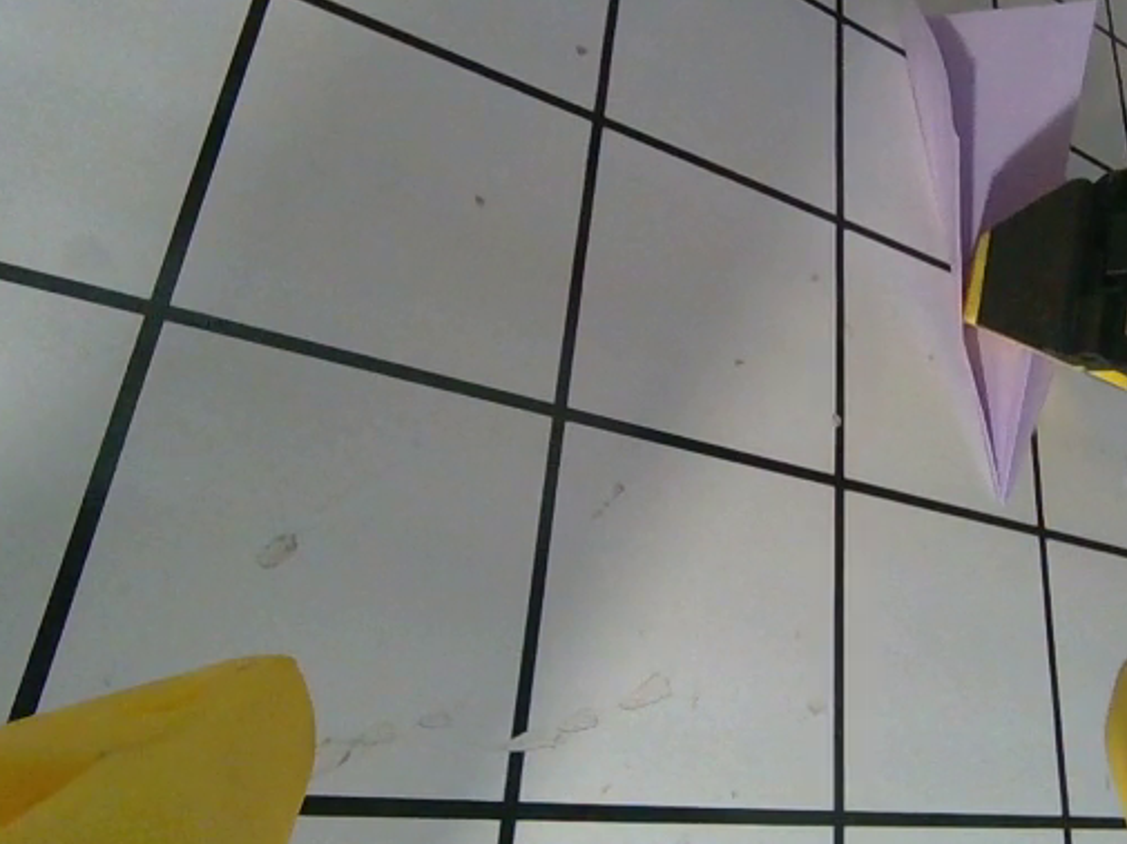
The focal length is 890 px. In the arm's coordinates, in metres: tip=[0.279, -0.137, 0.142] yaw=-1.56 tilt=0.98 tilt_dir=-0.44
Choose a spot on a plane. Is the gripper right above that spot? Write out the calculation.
Plane: pixel (1007, 94)
Where the gripper would land: (380, 716)
Error right in the image ~ 0.224 m
Error up in the image ~ 0.253 m
Image right, in the arm's axes = (cos(yaw), sin(yaw)) = (cos(-1.56), sin(-1.56)) = (0.011, -1.000)
Image up, in the arm's axes = (-sin(yaw), cos(yaw)) = (1.000, 0.011)
Move = error right * image right + error up * image up = 0.224 * (0.011, -1.000) + 0.253 * (1.000, 0.011) = (0.255, -0.221) m
Target = tip + move = (0.279, -0.137) + (0.255, -0.221) = (0.534, -0.358) m
Distance to move = sqrt(0.255**2 + (-0.221)**2) = 0.337 m
Lined up (within 0.02 m)? 0.337 >= 0.02, so no
